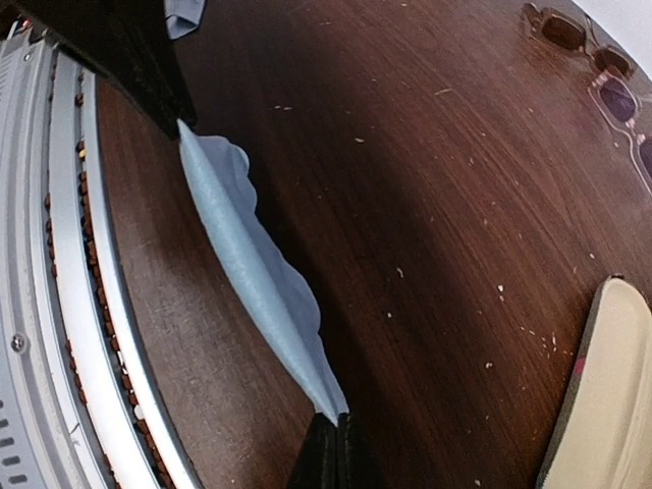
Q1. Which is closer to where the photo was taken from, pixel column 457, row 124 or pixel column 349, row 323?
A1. pixel column 349, row 323

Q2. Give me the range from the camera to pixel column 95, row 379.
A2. ~0.137 meters

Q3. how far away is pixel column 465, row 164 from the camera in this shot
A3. ~0.209 meters

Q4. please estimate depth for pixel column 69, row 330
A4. ~0.144 meters

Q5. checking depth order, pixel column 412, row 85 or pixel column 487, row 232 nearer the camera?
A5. pixel column 487, row 232

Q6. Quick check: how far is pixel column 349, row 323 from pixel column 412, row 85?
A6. ~0.176 meters

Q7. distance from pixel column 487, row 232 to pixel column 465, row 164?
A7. ~0.048 meters

